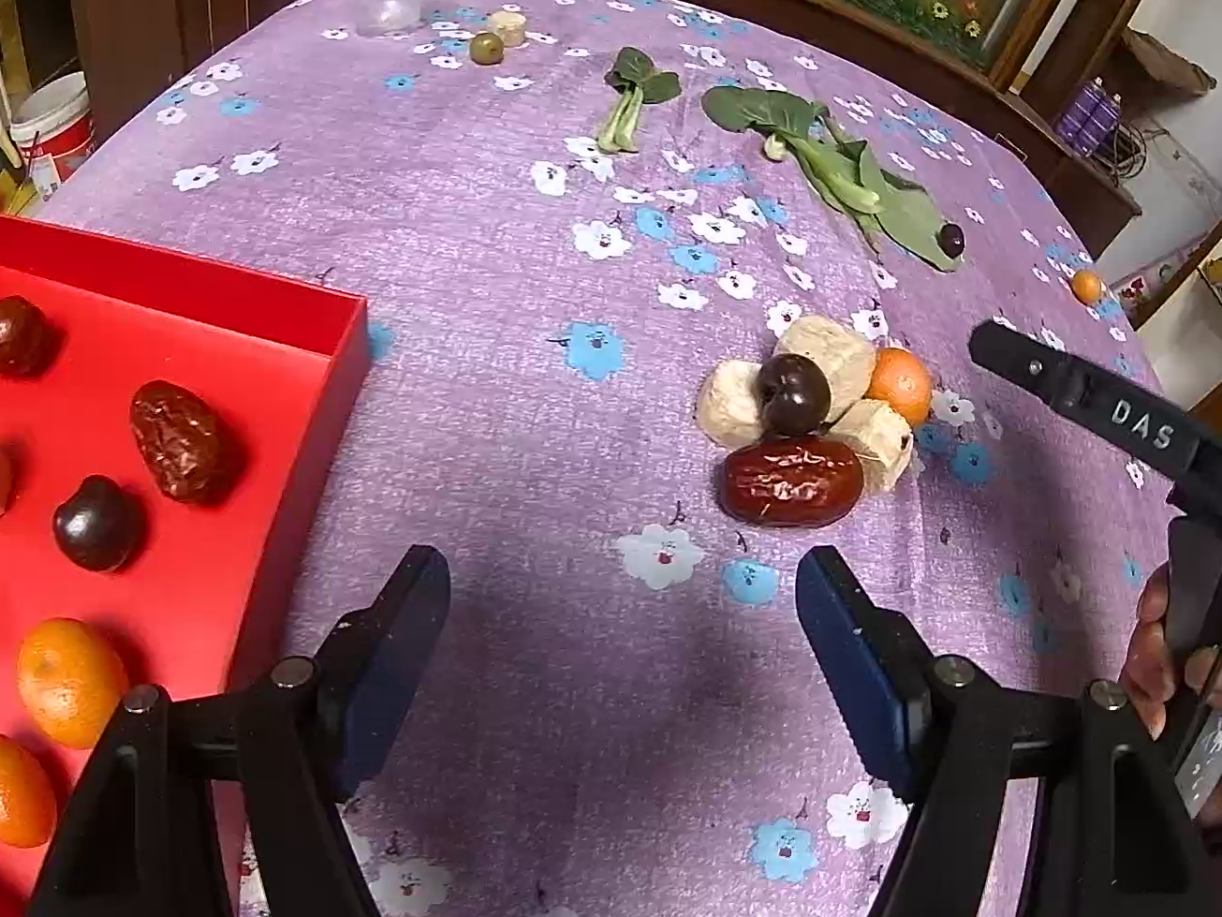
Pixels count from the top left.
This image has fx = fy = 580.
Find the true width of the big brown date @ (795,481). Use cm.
2.9 centimetres
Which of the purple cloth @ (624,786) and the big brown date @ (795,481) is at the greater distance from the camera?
the big brown date
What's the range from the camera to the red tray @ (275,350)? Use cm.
17.5 centimetres
